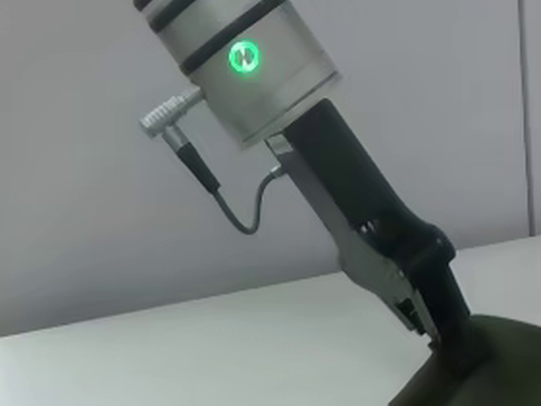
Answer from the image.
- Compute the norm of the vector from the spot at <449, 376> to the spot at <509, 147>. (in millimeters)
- I get 314mm.
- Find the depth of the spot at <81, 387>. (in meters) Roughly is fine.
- Approximately 0.69m.
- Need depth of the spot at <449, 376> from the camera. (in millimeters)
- I'd say 573mm.
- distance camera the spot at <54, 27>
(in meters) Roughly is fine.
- It's roughly 0.78m from the lens.
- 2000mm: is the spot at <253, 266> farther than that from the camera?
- No
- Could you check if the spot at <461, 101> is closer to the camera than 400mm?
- No
